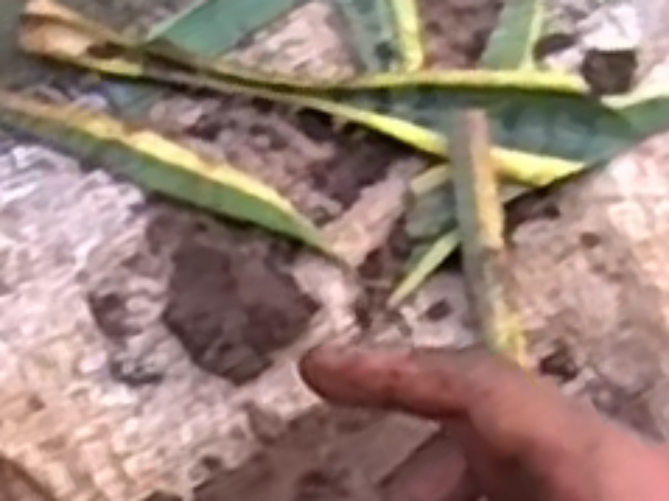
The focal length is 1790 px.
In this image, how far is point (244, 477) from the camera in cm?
64.3

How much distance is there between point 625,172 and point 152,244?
18.9cm

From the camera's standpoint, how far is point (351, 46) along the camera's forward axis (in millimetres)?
744

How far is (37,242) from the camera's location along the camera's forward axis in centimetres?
70.4

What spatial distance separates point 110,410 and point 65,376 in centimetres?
2.1

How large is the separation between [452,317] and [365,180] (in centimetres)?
6.7

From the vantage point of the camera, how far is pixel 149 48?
28.32 inches

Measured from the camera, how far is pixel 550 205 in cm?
70.7

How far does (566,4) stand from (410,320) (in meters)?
0.158

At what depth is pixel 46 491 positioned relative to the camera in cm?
65.2

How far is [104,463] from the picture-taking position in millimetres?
666

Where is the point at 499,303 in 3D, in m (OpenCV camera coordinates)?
(0.064, 0.021, 0.691)

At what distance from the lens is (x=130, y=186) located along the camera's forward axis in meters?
0.716

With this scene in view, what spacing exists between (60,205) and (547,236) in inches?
7.53

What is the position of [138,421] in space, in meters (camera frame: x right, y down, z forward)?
(-0.073, 0.064, 0.679)

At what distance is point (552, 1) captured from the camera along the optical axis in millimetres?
751

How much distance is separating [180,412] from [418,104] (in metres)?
0.153

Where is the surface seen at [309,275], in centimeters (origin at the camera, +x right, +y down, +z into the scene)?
(-1.0, 1.0, 70.0)
